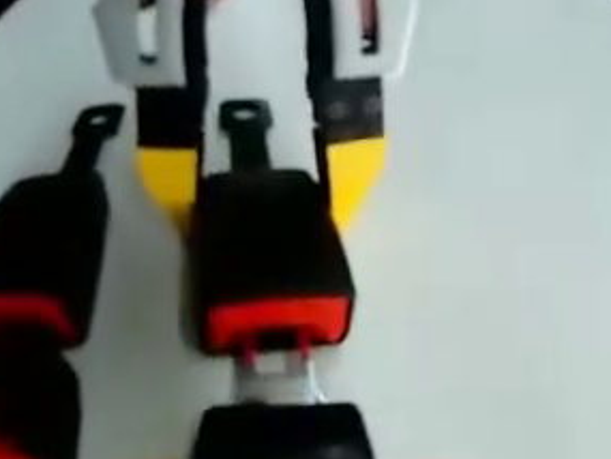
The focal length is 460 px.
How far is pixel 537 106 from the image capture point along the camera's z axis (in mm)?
313

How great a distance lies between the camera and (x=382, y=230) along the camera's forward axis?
0.661 feet

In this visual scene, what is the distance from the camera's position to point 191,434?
5.19 inches

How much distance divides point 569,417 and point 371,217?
0.123 metres

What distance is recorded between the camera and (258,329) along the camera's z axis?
0.140 metres

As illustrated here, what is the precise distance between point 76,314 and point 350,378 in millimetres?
97

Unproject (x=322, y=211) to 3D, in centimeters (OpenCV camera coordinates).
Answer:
(0.6, -0.7, 16.1)

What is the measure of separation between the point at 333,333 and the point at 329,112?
72 mm

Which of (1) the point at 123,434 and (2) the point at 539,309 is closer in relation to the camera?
(1) the point at 123,434

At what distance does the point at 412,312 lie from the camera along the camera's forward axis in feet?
0.572

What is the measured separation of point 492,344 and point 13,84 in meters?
0.338

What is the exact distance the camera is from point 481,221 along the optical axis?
214mm

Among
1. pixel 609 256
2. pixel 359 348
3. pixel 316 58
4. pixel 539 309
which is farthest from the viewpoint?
pixel 609 256

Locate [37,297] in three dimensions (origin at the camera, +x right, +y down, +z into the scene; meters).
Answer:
(-0.084, 0.020, 0.124)

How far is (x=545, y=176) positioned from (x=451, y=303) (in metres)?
0.129

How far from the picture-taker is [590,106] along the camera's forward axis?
13.28 inches

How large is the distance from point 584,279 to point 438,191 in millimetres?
89

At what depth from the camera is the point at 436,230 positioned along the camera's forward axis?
8.11 inches

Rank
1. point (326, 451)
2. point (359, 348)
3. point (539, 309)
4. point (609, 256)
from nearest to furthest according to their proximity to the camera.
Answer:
point (326, 451), point (359, 348), point (539, 309), point (609, 256)

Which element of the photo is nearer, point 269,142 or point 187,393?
point 187,393

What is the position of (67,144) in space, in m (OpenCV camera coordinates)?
(-0.129, -0.050, 0.223)

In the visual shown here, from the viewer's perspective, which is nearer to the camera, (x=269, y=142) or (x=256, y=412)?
(x=256, y=412)

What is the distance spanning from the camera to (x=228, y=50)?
30.8 cm
